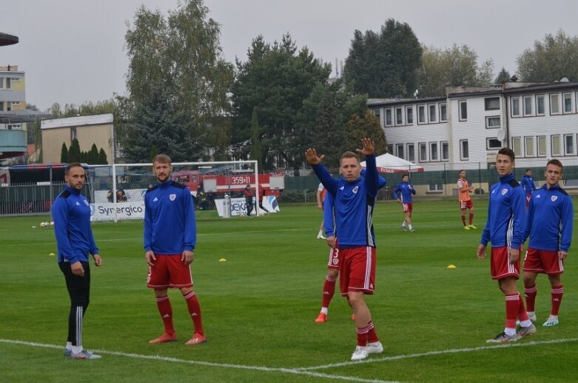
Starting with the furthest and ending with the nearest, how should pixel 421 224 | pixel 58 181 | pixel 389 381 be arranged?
pixel 58 181 → pixel 421 224 → pixel 389 381

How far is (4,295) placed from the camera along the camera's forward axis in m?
17.3

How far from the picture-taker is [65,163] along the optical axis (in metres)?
74.8

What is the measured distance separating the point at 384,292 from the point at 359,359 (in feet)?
20.5

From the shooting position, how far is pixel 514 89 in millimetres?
79625

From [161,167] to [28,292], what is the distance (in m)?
7.56

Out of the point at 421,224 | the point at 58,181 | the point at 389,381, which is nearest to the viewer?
the point at 389,381

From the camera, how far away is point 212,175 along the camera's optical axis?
5344cm

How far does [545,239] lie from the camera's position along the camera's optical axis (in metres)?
12.1

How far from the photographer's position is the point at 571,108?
7750cm

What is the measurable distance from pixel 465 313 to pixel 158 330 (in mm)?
4114

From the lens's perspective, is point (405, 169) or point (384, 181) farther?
point (405, 169)

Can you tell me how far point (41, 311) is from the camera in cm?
1491

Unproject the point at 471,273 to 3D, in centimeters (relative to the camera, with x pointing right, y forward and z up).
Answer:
(349, 1877, -157)

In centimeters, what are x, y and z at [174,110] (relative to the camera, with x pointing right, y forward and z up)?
(-890, 7631, 626)

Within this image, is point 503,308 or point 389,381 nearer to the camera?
point 389,381

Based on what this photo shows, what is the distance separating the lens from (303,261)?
23016 mm

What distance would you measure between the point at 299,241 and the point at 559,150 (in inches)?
2086

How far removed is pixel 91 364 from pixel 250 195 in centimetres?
4109

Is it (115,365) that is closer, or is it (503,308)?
(115,365)

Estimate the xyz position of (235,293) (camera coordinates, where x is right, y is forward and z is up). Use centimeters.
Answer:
(-91, 1678, -174)

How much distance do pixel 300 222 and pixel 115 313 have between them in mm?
29255

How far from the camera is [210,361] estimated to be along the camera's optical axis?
1011 cm
